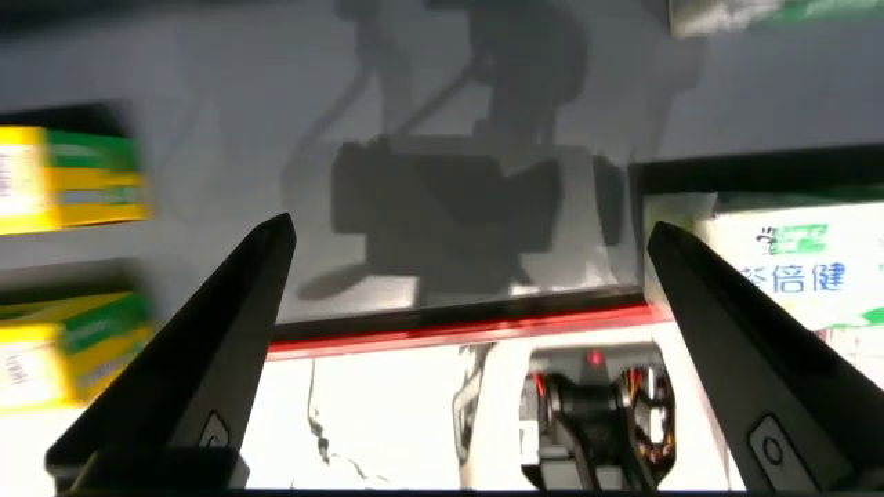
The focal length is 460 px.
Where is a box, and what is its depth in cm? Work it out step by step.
Pixel: (72, 178)
Edge pixels: (73, 133), (73, 225)
Size in the image = 225 − 133 = 92 px
Real size ≈ 3.2 cm
Depth = focal length × real size ÷ size in the image = 460 × 3.2 ÷ 92 = 16.0 cm
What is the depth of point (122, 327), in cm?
17.6
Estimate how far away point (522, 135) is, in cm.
17.7
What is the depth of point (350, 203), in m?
0.184
